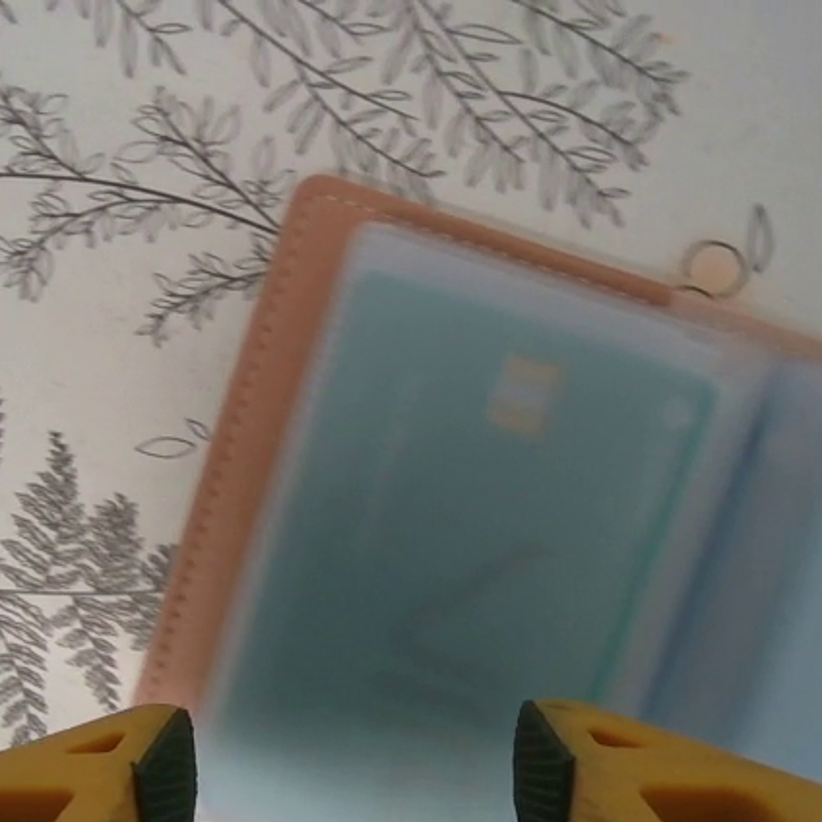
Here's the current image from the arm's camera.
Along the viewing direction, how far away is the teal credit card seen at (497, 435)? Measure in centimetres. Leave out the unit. 11.4
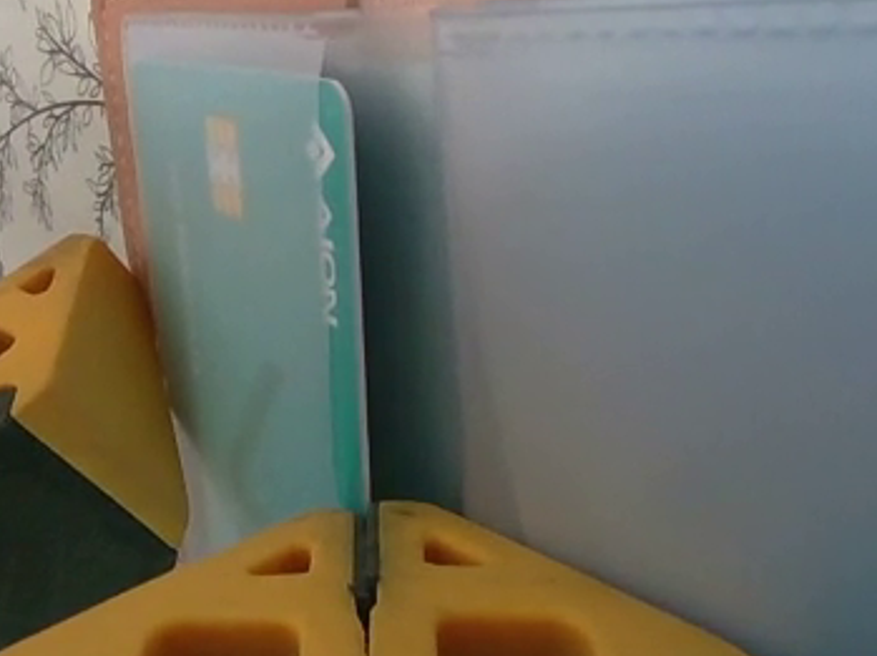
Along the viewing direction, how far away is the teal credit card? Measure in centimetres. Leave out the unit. 10.5
